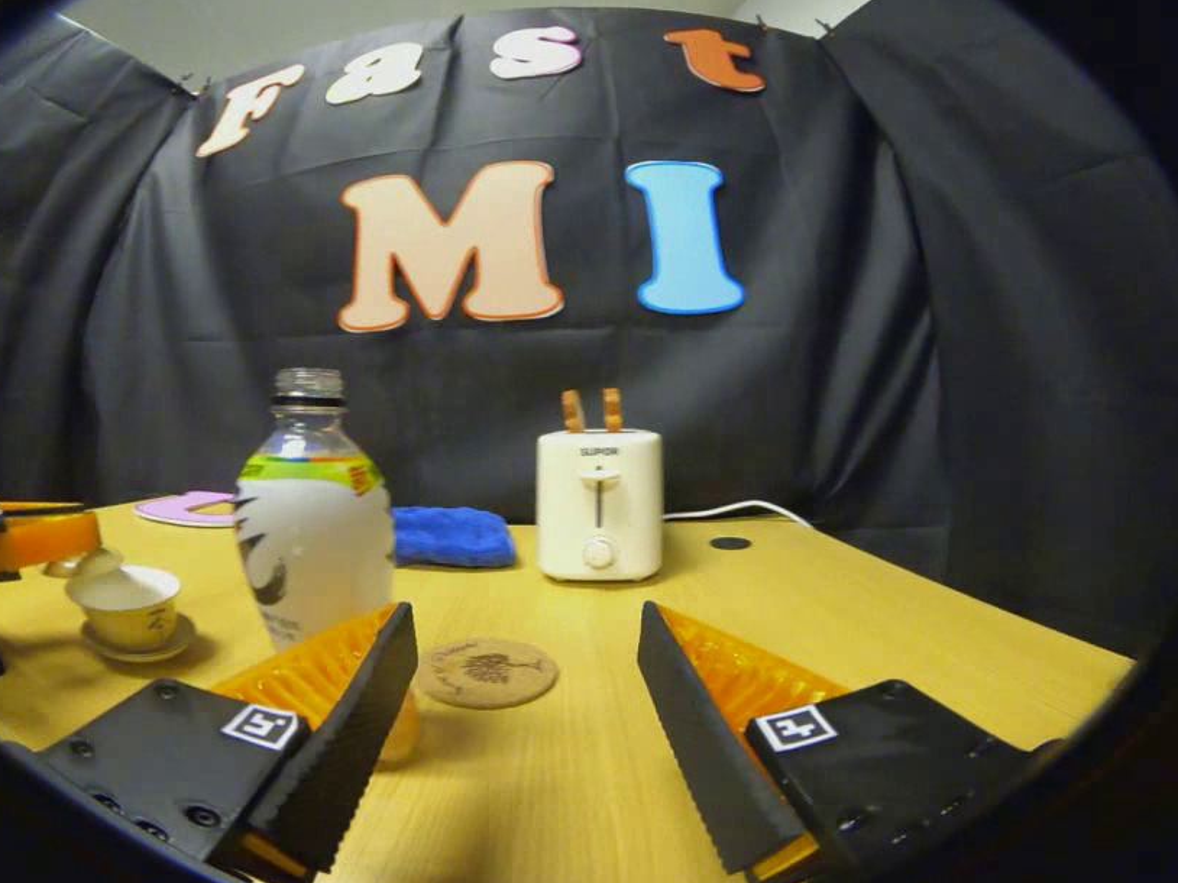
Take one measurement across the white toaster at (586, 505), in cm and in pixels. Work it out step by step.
Physical size ≈ 13.3 cm
Edges: (537, 505), (662, 505)
Apparent size = 662 − 537 = 125 px
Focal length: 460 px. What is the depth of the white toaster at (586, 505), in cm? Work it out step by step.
Distance from the camera = focal length × physical size / apparent size = 460 × 13.3 / 125 = 48.9 cm
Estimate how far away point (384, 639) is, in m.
0.116
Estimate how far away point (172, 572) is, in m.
0.384
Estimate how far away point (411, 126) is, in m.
0.743
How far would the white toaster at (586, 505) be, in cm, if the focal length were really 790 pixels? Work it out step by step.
Distance from the camera = focal length × physical size / apparent size = 790 × 13.3 / 125 = 84.1 cm
